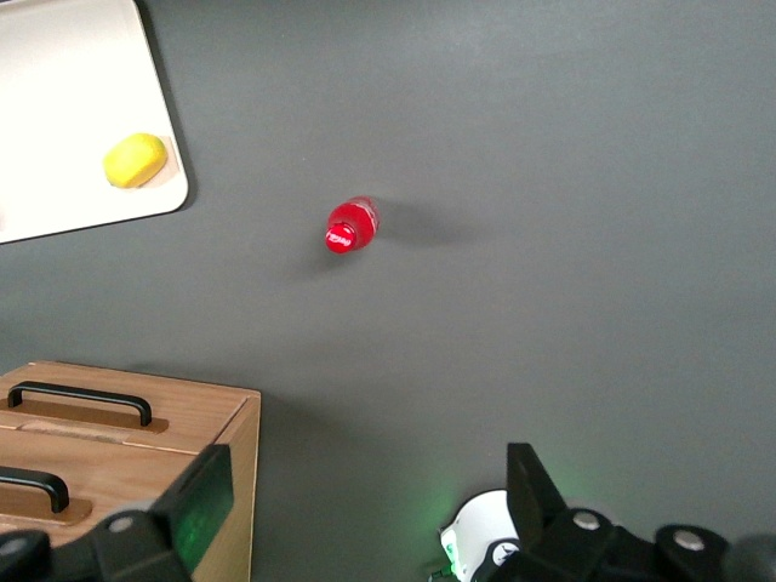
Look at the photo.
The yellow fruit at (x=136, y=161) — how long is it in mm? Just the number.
81
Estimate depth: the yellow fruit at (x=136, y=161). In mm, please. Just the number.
548
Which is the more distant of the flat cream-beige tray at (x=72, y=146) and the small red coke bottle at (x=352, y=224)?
flat cream-beige tray
